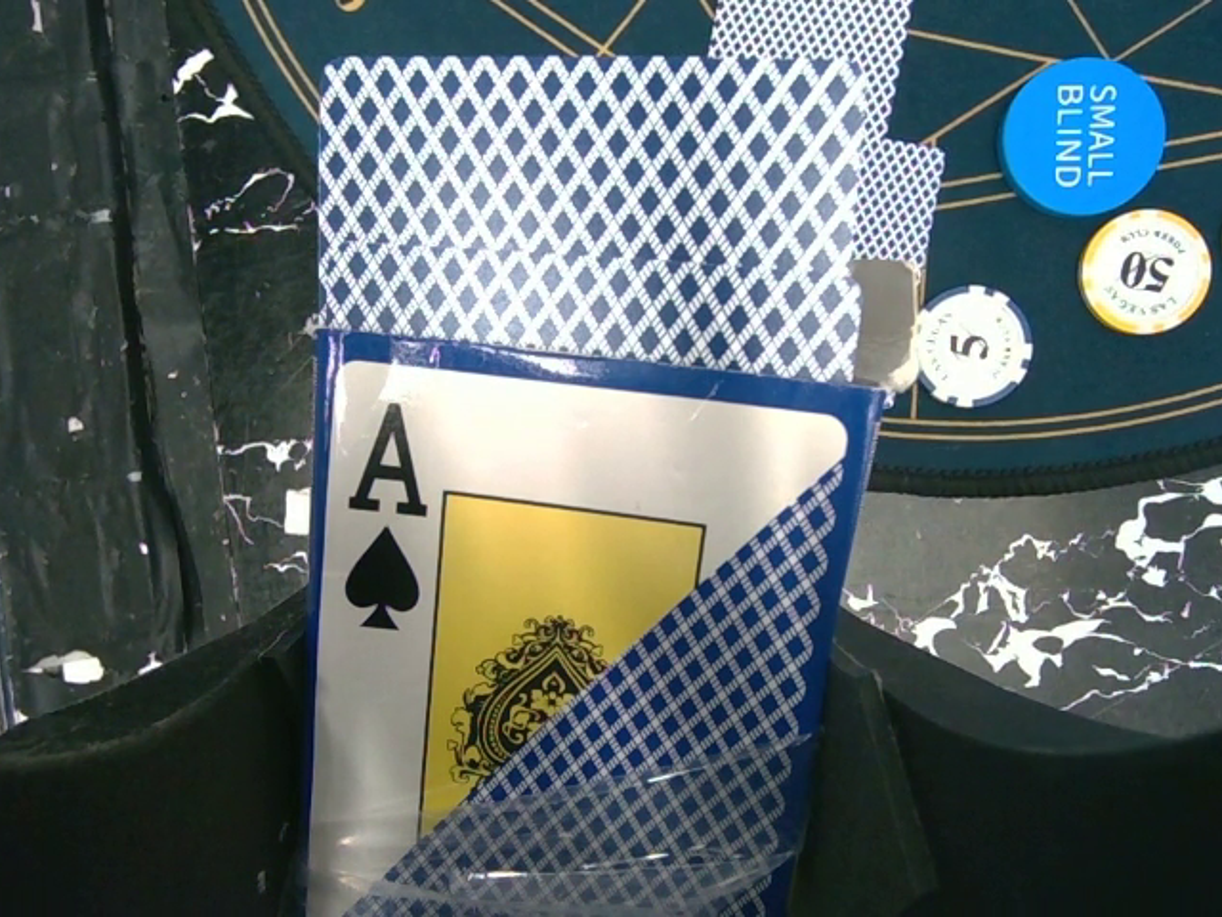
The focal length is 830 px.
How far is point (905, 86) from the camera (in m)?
0.271
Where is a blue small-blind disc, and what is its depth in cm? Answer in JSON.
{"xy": [1087, 128], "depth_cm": 26.3}
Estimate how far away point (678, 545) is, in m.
0.096
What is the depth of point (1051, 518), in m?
0.277
